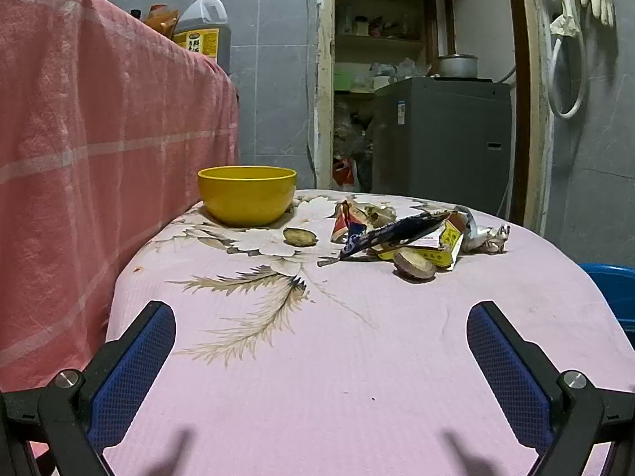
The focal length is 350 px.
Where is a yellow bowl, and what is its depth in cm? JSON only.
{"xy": [238, 195], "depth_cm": 41.3}
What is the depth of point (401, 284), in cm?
25.7
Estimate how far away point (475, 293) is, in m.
0.241
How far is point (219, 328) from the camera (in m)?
0.200
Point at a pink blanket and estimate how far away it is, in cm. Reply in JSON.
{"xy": [37, 131], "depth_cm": 15.7}
